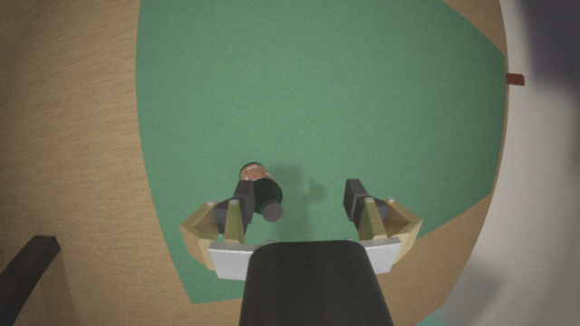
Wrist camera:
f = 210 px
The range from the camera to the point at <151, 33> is twenty-nine centimetres.
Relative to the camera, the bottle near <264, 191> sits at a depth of thirty-one centimetres.
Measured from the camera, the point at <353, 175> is fifty-two centimetres away.
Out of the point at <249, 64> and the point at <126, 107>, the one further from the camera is the point at <126, 107>.
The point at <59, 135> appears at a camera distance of sixty-nine centimetres.
